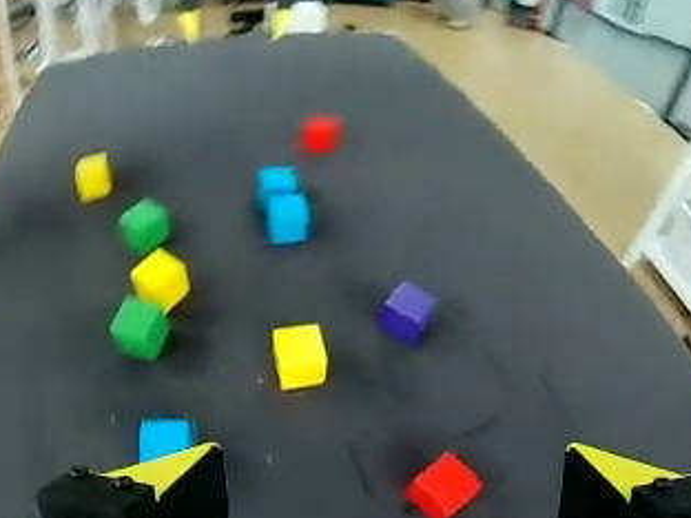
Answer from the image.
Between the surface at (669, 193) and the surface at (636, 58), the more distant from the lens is the surface at (636, 58).
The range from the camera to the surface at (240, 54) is 0.712 m.
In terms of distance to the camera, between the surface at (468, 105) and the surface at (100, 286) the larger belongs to the surface at (468, 105).
